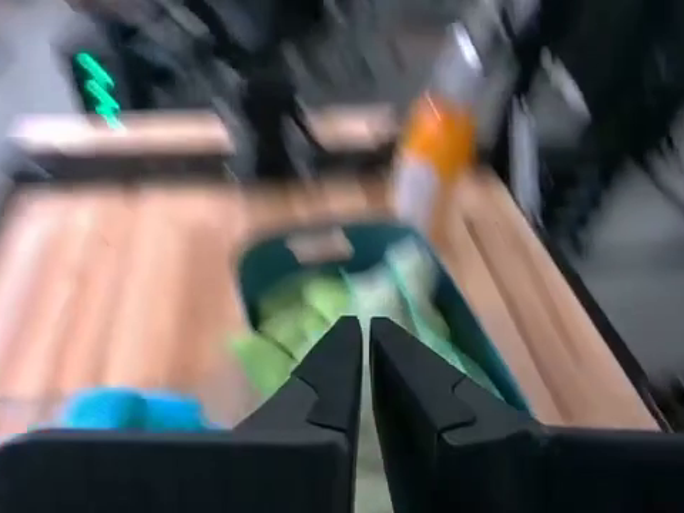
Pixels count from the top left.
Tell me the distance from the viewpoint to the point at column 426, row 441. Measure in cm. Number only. 7
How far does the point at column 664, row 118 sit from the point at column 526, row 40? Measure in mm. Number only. 299
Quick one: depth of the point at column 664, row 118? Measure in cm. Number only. 74
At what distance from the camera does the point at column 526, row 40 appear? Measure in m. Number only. 0.62
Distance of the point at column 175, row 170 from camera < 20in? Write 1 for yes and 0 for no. 0
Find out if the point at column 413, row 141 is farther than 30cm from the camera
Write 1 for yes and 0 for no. 1
